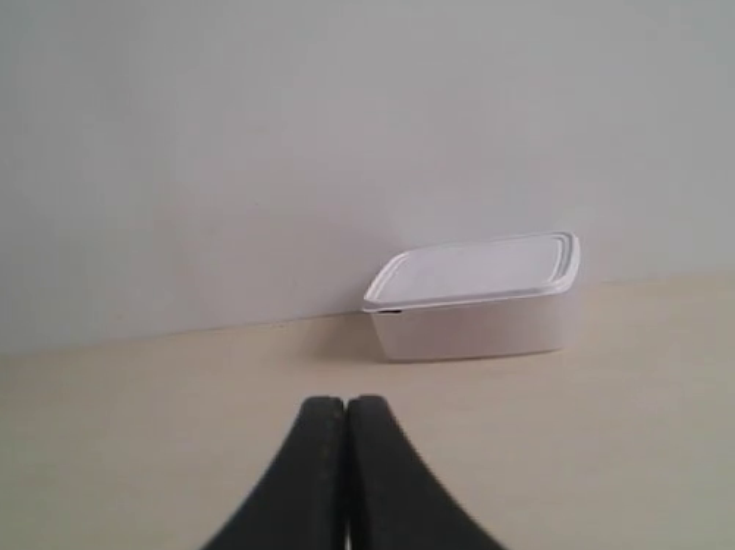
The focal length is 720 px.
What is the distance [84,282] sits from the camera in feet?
2.918

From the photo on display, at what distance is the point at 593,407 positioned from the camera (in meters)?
0.522

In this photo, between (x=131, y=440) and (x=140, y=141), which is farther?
(x=140, y=141)

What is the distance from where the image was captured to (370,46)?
26.11 inches

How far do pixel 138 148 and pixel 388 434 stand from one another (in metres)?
0.747

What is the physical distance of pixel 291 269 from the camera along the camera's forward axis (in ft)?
2.639

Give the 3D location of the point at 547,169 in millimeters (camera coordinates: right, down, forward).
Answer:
(166, -97, 671)

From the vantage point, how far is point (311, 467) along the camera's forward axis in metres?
0.092

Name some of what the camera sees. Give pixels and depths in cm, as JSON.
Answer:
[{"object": "lidded box", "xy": [476, 298], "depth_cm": 61.0}]

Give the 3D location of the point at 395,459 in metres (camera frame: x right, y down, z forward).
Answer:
(0.004, 0.024, 0.095)

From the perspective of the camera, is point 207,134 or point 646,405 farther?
point 207,134

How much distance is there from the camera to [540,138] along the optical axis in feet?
2.164

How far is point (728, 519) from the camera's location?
0.396 meters

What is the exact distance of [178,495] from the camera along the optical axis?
1.788ft

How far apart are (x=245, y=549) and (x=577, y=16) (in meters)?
0.615

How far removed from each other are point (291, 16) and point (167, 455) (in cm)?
41.0

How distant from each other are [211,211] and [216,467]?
1.054 feet

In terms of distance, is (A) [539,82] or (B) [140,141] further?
(B) [140,141]
